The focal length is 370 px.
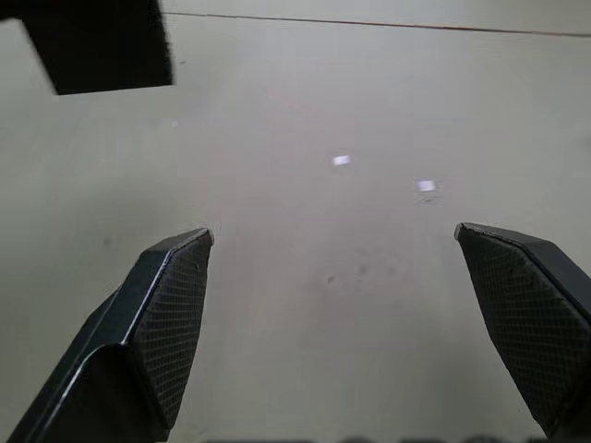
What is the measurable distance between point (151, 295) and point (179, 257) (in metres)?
0.014

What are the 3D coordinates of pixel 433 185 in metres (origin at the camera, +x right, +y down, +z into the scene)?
(0.050, -0.012, 0.127)

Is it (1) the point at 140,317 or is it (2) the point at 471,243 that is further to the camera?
(2) the point at 471,243

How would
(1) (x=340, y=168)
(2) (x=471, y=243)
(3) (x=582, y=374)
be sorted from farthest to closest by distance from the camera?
(1) (x=340, y=168) → (2) (x=471, y=243) → (3) (x=582, y=374)

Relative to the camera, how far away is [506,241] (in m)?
0.080

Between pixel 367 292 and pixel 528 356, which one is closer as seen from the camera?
pixel 528 356

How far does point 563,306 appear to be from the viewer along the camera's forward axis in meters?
0.060

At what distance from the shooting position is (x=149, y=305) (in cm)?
6.3

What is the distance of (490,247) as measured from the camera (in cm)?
8.3

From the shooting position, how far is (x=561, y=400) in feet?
0.202

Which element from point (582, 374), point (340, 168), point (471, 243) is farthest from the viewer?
point (340, 168)

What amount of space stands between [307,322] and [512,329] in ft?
0.170

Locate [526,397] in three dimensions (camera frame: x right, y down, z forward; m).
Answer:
(0.046, 0.034, 0.069)

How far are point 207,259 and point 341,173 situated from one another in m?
0.067

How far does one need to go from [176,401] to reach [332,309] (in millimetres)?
52

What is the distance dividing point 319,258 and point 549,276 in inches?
2.56

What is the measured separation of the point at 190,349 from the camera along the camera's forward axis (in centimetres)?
7.8

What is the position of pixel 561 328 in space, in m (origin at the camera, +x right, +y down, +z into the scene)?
(0.046, 0.018, 0.061)

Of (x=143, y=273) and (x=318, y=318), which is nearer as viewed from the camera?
(x=143, y=273)

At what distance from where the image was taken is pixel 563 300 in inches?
2.39

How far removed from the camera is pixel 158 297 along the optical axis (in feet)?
0.214

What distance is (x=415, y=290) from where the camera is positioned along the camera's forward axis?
0.106 meters
